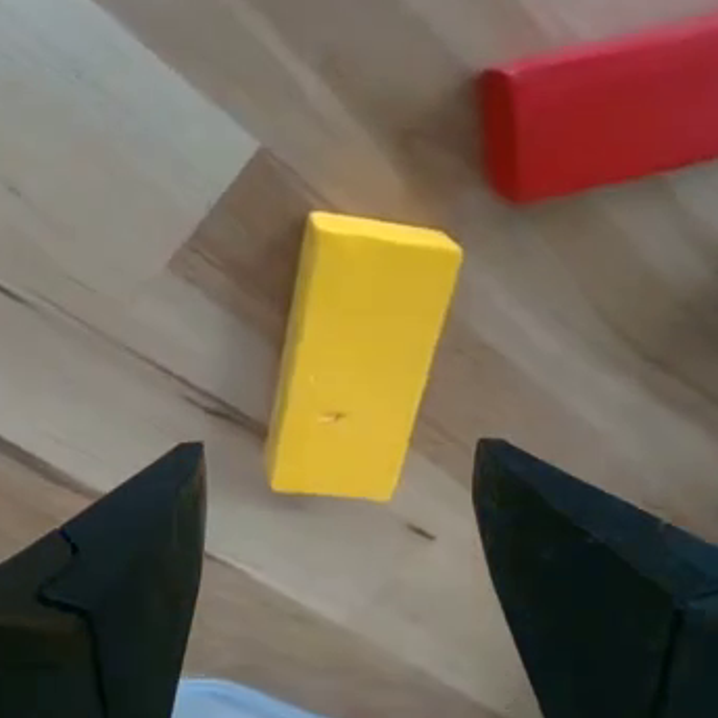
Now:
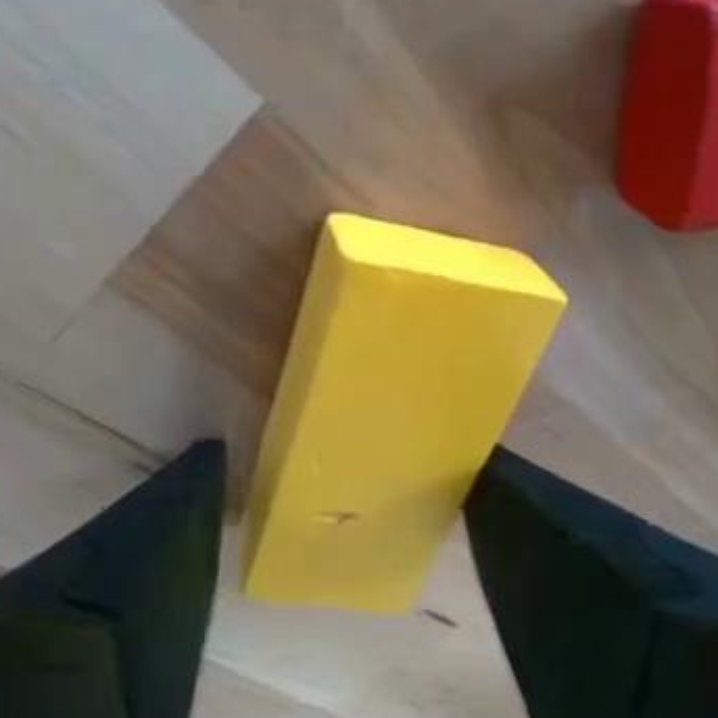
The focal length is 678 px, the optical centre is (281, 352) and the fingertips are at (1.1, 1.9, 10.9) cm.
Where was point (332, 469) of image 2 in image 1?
[324, 381]
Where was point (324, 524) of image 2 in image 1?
[324, 423]
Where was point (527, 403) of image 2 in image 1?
[451, 334]
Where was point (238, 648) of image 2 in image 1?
[261, 556]
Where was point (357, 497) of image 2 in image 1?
[345, 401]
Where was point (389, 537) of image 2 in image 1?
[369, 433]
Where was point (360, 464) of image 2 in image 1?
[341, 373]
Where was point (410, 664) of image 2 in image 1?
[399, 575]
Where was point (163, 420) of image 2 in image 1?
[209, 365]
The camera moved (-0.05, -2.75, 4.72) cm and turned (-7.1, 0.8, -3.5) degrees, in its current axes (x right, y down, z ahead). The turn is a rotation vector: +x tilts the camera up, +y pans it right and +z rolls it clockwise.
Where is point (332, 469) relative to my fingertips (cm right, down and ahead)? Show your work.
Same point in image 1: (324, 381)
Lens distortion: small
Without the rotation = (324, 381) rotated by (7.1, -0.8, 3.5) degrees = (315, 299)
Disparity in y = 299 - 469 = -170 px
Pixels from centre = 299 - 352 = -53 px
Depth = (focal length * move down - pixels from centre * move ahead) / disparity = (678 * (-2.75) - (-53) * 4.72) / (-170) = (-1864.5 - (-250.16)) / (-170) = -1614.34 / (-170) = 9.5 cm
Right of the camera = (x - centre x) * depth / focal length = (332 - 281) * 9.5 / 678 = 0.7 cm
Down from the camera = (y - centre y) * depth / focal length = (469 - 352) * 9.5 / 678 = 1.6 cm
From the fingertips = (right, down, depth) - fingertips = (0.7, 1.6, 9.5) - (1.1, 1.9, 10.9) = (-0.4, -0.3, -1.4) cm
Would the fingertips close on that exact spot? yes
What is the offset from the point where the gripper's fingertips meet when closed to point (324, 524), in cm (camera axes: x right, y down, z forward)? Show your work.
Same point in image 1: (324, 423)
Lens distortion: small
Without the rotation = (324, 423) rotated by (7.1, -0.8, 3.5) degrees = (312, 341)
Disparity in y = 341 - 524 = -183 px
Pixels from centre = 341 - 352 = -11 px
Depth = (focal length * move down - pixels from centre * move ahead) / disparity = (678 * (-2.75) - (-11) * 4.72) / (-183) = (-1864.5 - (-51.92)) / (-183) = -1812.58 / (-183) = 9.9 cm
Right of the camera = (x - centre x) * depth / focal length = (324 - 281) * 9.9 / 678 = 0.6 cm
Down from the camera = (y - centre y) * depth / focal length = (524 - 352) * 9.9 / 678 = 2.5 cm
From the fingertips = (right, down, depth) - fingertips = (0.6, 2.5, 9.9) - (1.1, 1.9, 10.9) = (-0.5, 0.6, -1.0) cm
Would the fingertips close on that exact spot? yes
